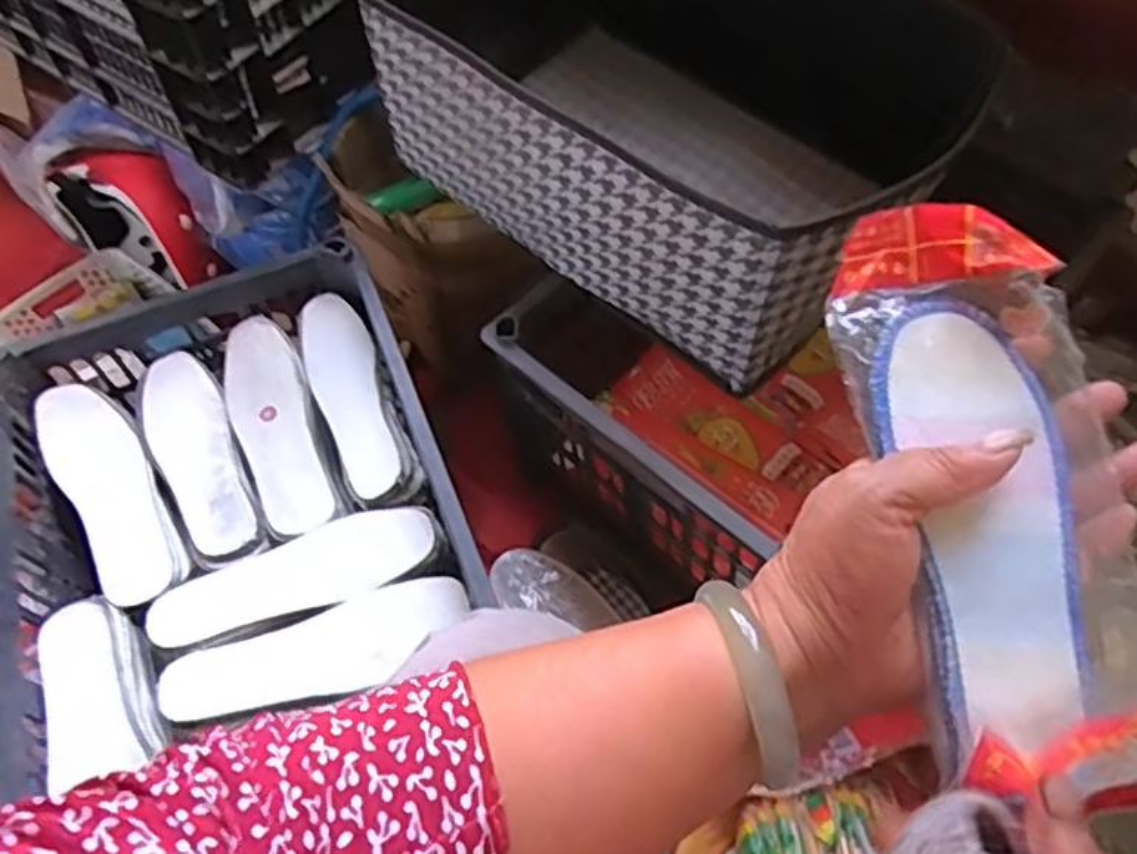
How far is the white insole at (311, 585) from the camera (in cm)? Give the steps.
Edges: (146, 635), (438, 523)
Physical size: about 24.1 cm
Size in the image = sqrt((438 - 146)^2 + (635 - 523)^2) = 313 px
Focal length: about 850 px
Depth = focal length * physical size / size in the image = 850 * 24.1 / 313 = 65.4 cm
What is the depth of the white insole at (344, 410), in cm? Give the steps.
Edges: (322, 293), (375, 502)
Physical size: about 18.9 cm
Size in the image = sqrt((375 - 322)^2 + (502 - 293)^2) = 216 px
Depth = focal length * physical size / size in the image = 850 * 18.9 / 216 = 74.4 cm
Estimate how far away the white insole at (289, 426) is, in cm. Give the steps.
Edges: (244, 319), (306, 533)
Physical size: about 19.5 cm
Size in the image = sqrt((306 - 244)^2 + (533 - 319)^2) = 223 px
Depth = focal length * physical size / size in the image = 850 * 19.5 / 223 = 74.3 cm
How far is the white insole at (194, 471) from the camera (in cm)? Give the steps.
Edges: (166, 357), (228, 561)
Physical size: about 18.3 cm
Size in the image = sqrt((228 - 166)^2 + (561 - 357)^2) = 213 px
Depth = focal length * physical size / size in the image = 850 * 18.3 / 213 = 73.0 cm
